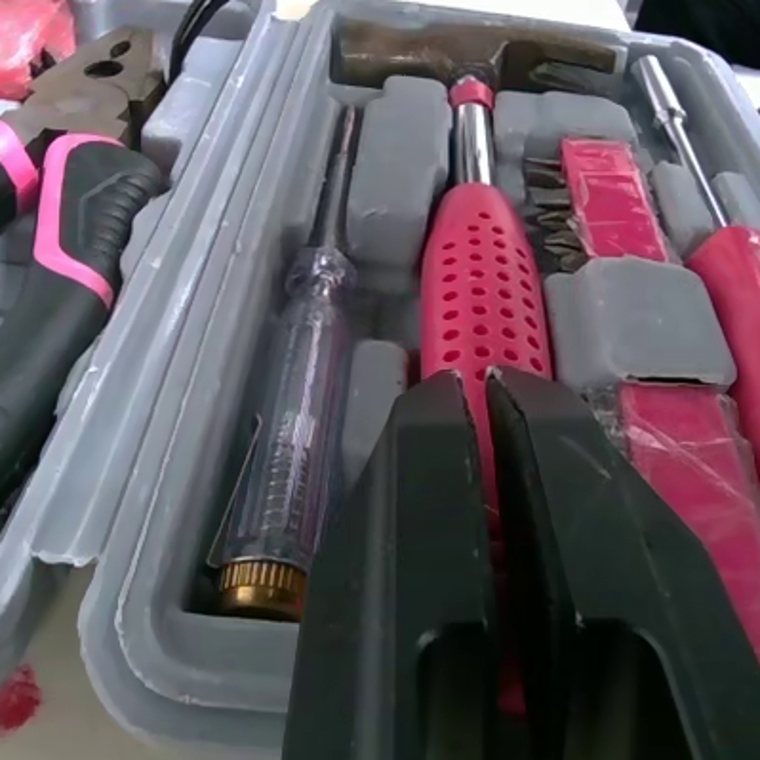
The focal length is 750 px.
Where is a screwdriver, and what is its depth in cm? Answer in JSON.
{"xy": [282, 498], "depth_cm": 9.7}
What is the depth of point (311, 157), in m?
0.15
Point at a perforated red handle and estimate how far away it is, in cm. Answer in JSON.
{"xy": [482, 303], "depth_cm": 12.1}
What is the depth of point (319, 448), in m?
0.10
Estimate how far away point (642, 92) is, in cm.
19.6
